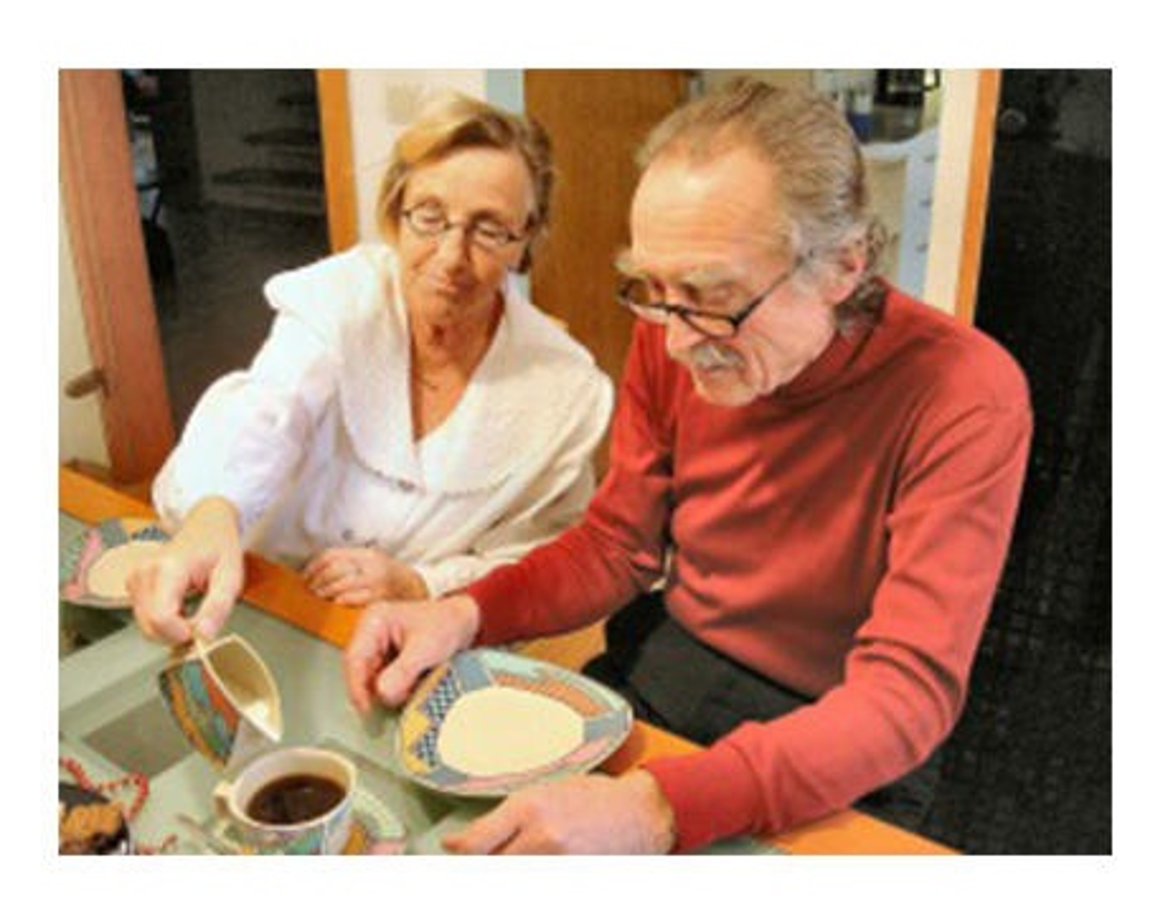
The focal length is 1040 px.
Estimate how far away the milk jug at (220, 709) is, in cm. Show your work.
Edges: (190, 647), (254, 756)
Real size: about 8.7 cm
Size in pixels = sqrt((254 - 190)^2 + (756 - 647)^2) = 126 px
Depth = focal length * real size / size in pixels = 1040 * 8.7 / 126 = 71.8 cm
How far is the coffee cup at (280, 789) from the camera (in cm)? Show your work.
Edges: (215, 791), (357, 791)
Real size: about 9.3 cm
Size in pixels = 357 - 215 = 142 px
Depth = focal length * real size / size in pixels = 1040 * 9.3 / 142 = 68.1 cm
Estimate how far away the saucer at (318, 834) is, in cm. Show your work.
Edges: (216, 825), (403, 828)
Real size: about 12.9 cm
Size in pixels = sqrt((403 - 216)^2 + (828 - 825)^2) = 187 px
Depth = focal length * real size / size in pixels = 1040 * 12.9 / 187 = 71.7 cm
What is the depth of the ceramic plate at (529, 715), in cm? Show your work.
Edges: (397, 723), (634, 723)
Real size: about 18.5 cm
Size in pixels = 634 - 397 = 237 px
Depth = focal length * real size / size in pixels = 1040 * 18.5 / 237 = 81.2 cm
